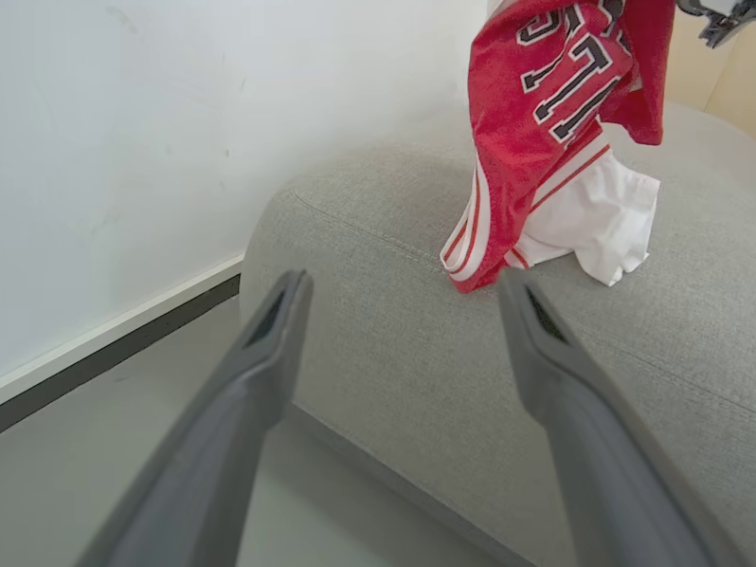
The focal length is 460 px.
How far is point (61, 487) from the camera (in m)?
0.478
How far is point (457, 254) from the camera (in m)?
0.355
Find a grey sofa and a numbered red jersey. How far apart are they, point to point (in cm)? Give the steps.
Grey sofa: at (687, 338), depth ≈ 33.1 cm
Numbered red jersey: at (564, 74), depth ≈ 30.2 cm
Gap in the image plane ≈ 20.7 cm
Depth gap = 33.1 − 30.2 = 2.9 cm
Distance = √(gap in the image plane² + depth gap²) = √(20.7² + 2.9²) = 20.9 cm
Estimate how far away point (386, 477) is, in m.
0.478
